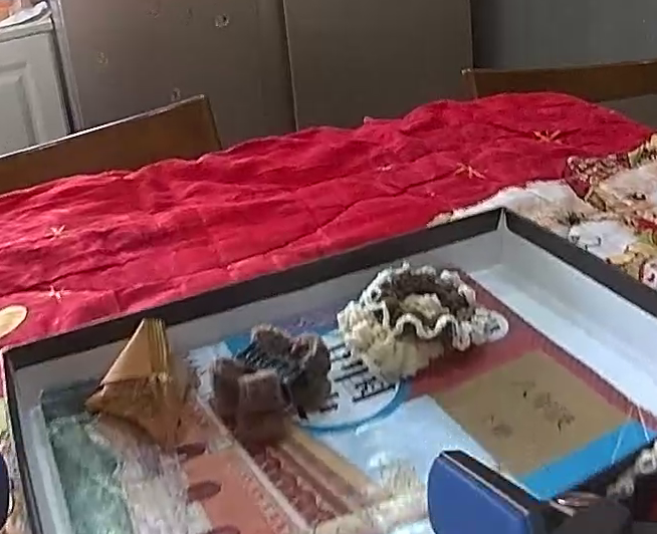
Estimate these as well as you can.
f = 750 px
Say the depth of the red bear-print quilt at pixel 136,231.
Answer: Roughly 54.9 cm from the viewpoint.
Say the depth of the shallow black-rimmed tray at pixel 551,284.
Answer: Roughly 44.1 cm from the viewpoint.
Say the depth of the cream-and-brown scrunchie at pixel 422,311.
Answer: Roughly 39.8 cm from the viewpoint.
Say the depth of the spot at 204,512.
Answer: Roughly 29.9 cm from the viewpoint.
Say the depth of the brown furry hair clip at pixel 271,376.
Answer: Roughly 33.1 cm from the viewpoint.
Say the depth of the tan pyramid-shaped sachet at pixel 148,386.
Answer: Roughly 32.8 cm from the viewpoint.
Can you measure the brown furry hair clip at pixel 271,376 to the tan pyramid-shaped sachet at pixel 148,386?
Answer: ~5.6 cm
